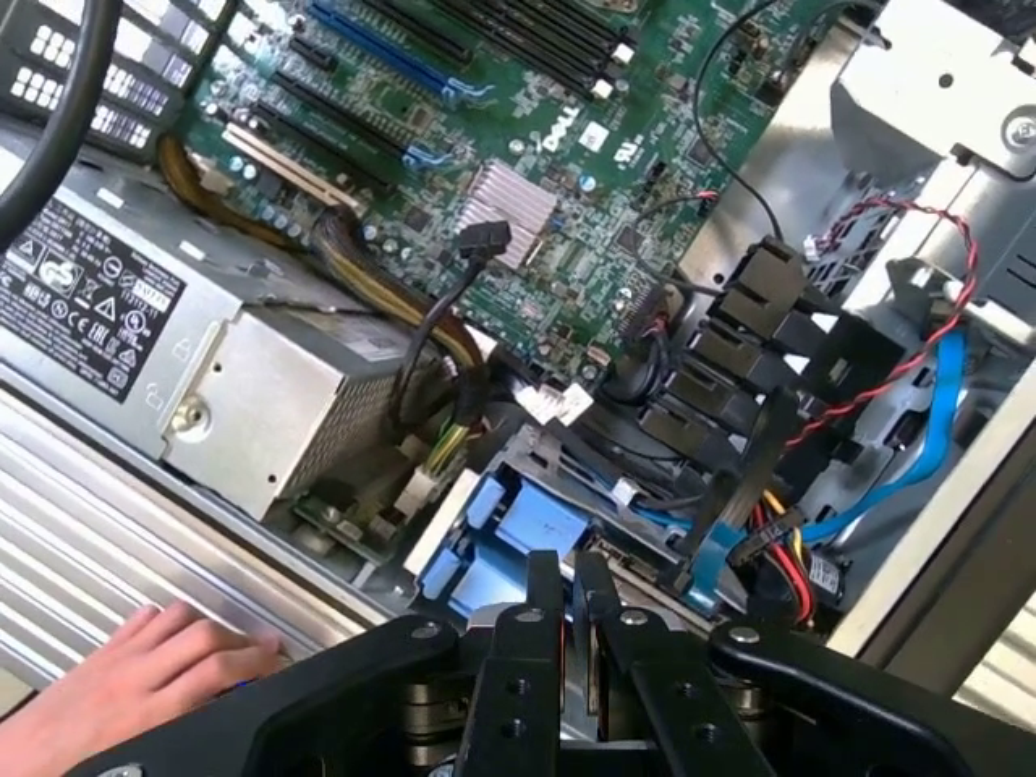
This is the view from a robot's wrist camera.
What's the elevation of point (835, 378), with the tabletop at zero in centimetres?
9.9

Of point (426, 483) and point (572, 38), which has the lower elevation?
point (572, 38)

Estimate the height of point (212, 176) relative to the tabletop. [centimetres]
2.8

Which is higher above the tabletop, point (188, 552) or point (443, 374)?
point (443, 374)

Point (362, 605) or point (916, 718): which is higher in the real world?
point (916, 718)

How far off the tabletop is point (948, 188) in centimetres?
9.5

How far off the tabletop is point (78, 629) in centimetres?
0.0

